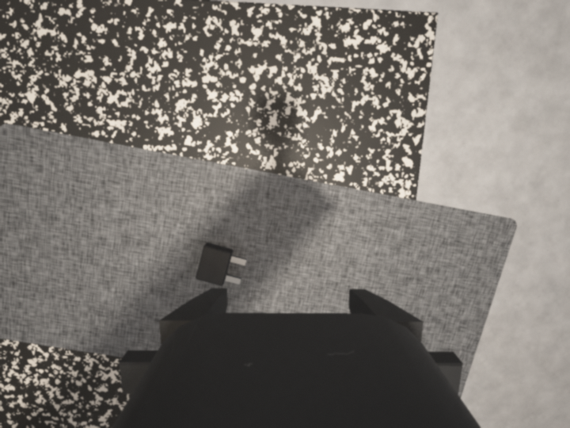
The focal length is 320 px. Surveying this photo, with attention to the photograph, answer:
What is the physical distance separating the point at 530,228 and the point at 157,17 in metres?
1.14

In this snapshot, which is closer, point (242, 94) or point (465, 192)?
point (242, 94)

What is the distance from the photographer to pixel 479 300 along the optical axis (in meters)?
0.36

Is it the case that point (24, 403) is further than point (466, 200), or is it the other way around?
point (466, 200)

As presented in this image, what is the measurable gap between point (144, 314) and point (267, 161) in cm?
21.7

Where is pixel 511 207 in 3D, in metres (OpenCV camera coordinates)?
(0.683, -0.020, 0.978)

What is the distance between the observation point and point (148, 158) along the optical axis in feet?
1.07

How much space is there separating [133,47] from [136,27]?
19 mm

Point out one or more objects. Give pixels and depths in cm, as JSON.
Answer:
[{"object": "plug", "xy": [218, 265], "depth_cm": 33.5}]

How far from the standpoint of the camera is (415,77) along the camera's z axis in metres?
0.32

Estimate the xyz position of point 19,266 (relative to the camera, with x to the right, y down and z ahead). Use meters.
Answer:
(-0.284, 0.056, 0.345)

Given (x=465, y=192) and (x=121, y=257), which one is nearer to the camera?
(x=121, y=257)

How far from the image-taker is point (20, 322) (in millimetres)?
357

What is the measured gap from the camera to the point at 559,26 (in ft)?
2.91

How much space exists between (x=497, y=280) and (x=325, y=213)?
0.21 m

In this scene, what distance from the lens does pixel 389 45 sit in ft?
1.02

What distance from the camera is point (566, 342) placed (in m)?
1.07

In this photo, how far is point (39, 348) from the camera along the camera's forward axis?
36.4 cm
